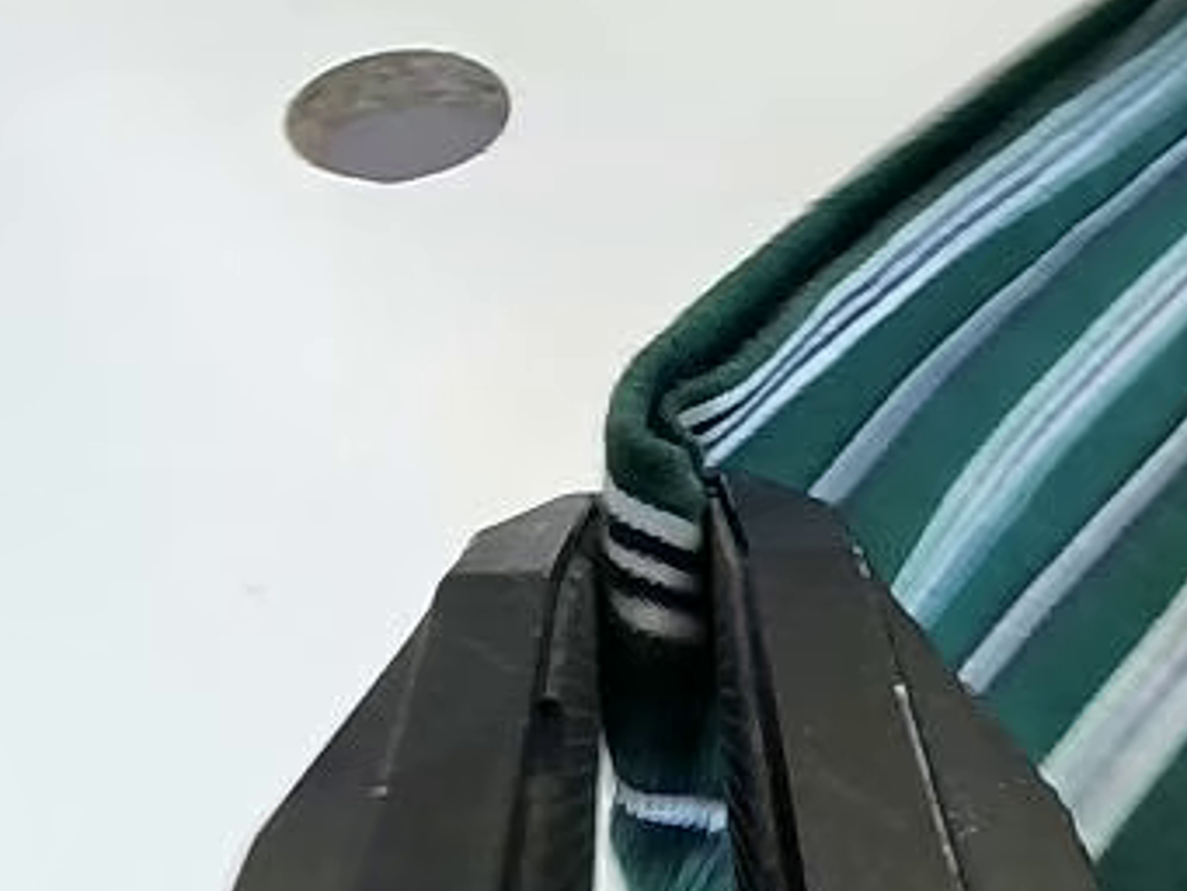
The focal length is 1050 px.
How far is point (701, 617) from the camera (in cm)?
8.7
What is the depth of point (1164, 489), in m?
0.17
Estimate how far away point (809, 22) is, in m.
0.31
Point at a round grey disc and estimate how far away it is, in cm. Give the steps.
Location: (402, 109)
Edges: (287, 116), (509, 116)
Apparent size = 509 - 287 = 222 px
Actual size ≈ 6.2 cm
Depth = focal length * actual size / apparent size = 1050 * 6.2 / 222 = 29.3 cm
